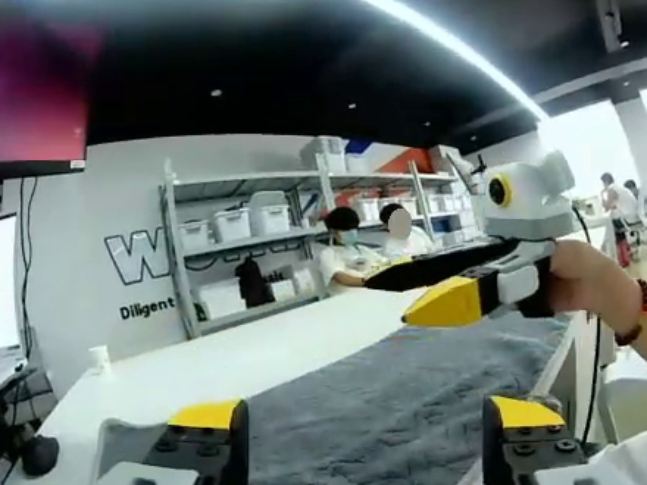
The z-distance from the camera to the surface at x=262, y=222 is 2.56 m.
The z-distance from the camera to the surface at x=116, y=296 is 2.26 m.
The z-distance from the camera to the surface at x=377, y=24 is 2.22 m.
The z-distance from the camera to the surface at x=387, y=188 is 4.24 m.
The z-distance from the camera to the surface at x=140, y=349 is 2.27 m.
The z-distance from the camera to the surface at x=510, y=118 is 4.40 m.
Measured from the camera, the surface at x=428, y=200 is 4.04 m away.
